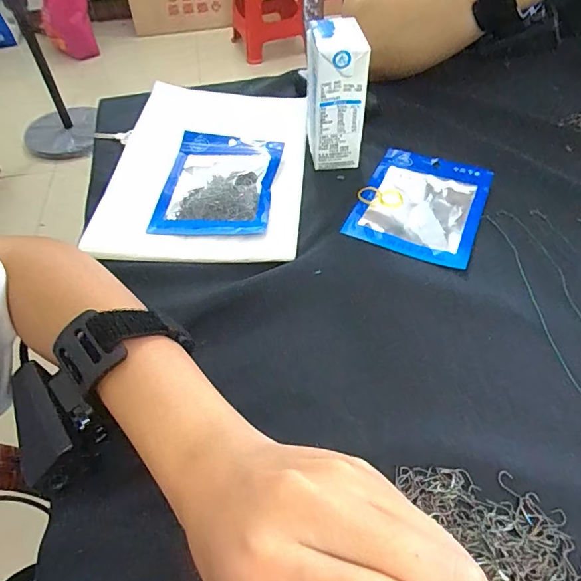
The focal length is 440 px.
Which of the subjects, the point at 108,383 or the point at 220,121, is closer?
the point at 108,383

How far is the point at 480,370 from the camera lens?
27.6 centimetres

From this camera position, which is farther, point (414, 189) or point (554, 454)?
point (414, 189)

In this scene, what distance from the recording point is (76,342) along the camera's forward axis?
0.221 m

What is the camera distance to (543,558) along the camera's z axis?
21.1 cm

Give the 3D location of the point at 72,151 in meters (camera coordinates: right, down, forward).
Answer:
(-0.947, -0.603, 1.925)

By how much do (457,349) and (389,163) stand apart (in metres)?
0.204

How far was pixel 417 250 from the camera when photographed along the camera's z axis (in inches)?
13.50

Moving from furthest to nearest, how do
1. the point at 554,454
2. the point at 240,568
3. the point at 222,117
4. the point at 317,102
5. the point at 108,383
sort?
the point at 222,117
the point at 317,102
the point at 554,454
the point at 108,383
the point at 240,568

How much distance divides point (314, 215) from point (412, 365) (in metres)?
0.157

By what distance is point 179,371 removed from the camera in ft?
0.717

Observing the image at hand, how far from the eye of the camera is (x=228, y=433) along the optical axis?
0.611 ft

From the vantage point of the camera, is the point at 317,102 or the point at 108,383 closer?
the point at 108,383

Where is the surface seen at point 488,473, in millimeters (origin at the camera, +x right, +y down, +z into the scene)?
(105, 97, 235)

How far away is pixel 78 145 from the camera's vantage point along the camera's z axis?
6.331 feet

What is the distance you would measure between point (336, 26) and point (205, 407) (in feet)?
1.018

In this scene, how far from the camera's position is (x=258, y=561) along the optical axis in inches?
4.45

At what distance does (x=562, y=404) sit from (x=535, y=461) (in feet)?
0.133

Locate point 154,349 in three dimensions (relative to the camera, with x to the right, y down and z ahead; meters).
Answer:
(-0.069, 0.030, 0.226)

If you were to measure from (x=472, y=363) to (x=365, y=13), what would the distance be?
0.369m

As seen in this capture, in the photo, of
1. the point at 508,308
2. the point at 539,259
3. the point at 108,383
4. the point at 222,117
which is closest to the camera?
the point at 108,383

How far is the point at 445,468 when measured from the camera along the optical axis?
0.238m

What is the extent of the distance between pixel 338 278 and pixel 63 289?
0.180 meters
